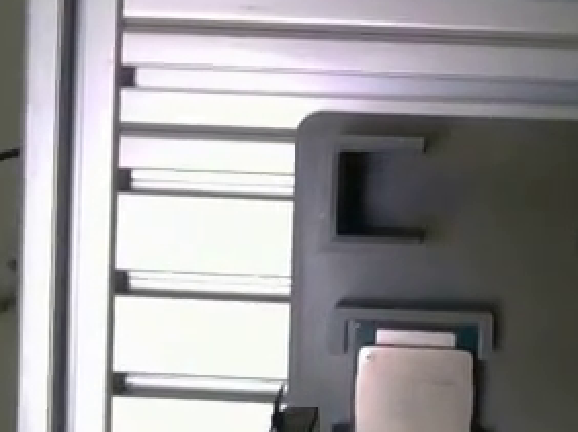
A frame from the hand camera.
* **the cpu at (415, 396) depth value:** 0.289 m.
* **point (367, 19) distance from lens:** 0.304 m.
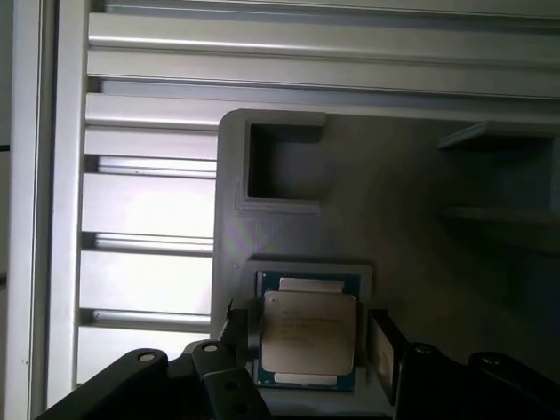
* **point (450, 352) depth value:** 0.173 m.
* **the cpu at (308, 341) distance from lens:** 0.157 m.
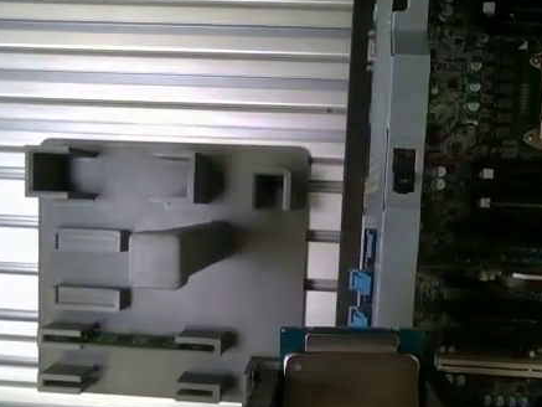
* **the grey fixture plate at (163, 271) depth value:** 0.257 m.
* **point (505, 362) distance from lens:** 0.337 m.
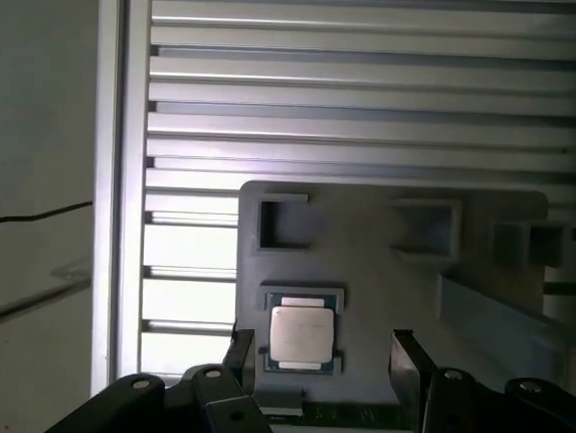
* **the cpu at (302, 331) depth value:** 0.265 m.
* **point (161, 31) distance from lens:** 0.285 m.
